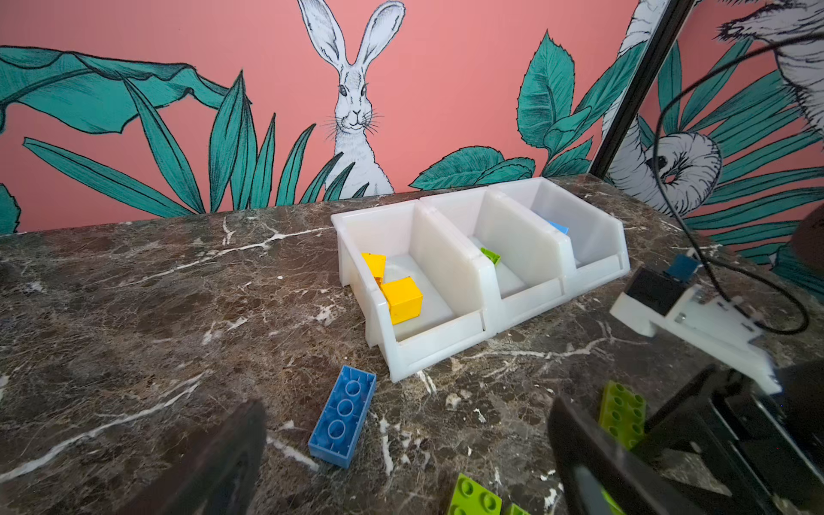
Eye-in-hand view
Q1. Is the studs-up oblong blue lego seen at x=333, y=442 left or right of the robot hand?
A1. left

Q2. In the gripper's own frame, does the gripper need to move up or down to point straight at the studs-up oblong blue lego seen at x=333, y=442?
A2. down

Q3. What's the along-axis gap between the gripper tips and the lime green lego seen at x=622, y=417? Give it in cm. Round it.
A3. ~10 cm

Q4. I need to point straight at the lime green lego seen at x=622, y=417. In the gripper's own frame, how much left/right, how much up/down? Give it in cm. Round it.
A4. right by 20 cm, down by 15 cm

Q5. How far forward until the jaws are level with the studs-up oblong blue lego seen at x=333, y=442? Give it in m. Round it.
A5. ~0.07 m

